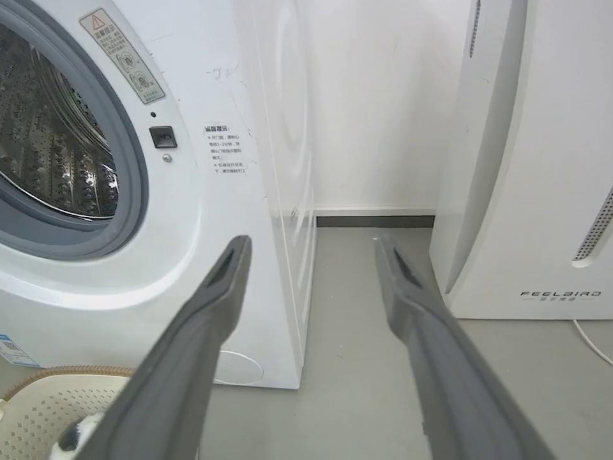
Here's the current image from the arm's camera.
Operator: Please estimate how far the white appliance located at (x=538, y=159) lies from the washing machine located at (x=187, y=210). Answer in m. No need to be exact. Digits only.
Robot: 0.46
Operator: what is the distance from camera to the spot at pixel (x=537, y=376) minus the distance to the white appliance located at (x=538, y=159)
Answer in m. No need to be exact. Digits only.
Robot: 0.14
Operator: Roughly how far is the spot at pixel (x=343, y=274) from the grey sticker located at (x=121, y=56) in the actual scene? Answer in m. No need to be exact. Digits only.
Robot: 0.66
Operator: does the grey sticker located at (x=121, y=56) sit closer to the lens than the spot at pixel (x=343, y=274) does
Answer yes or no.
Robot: Yes.
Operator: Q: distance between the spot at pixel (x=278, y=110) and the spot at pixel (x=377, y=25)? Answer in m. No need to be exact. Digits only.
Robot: 0.45
